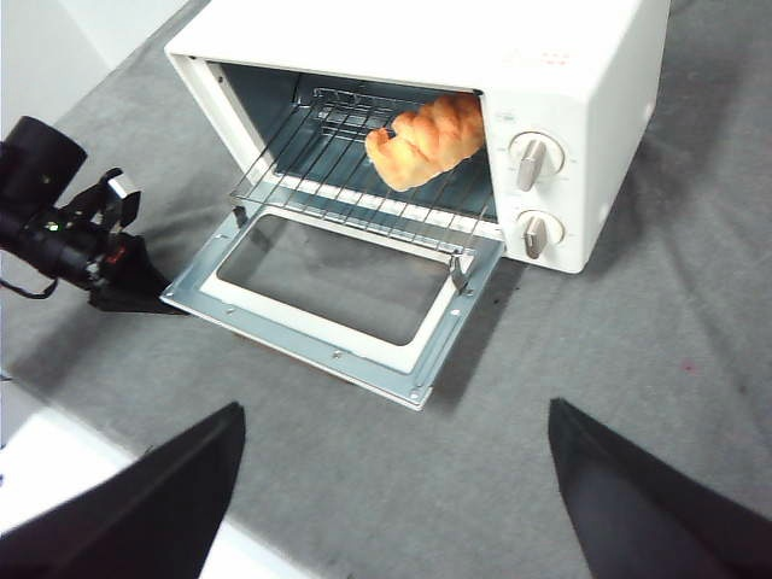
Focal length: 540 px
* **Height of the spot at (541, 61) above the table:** 20.4 centimeters
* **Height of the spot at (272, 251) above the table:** 0.0 centimeters
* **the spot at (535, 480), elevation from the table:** 0.0 centimeters
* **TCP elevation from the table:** 29.6 centimeters
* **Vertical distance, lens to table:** 41.1 centimeters
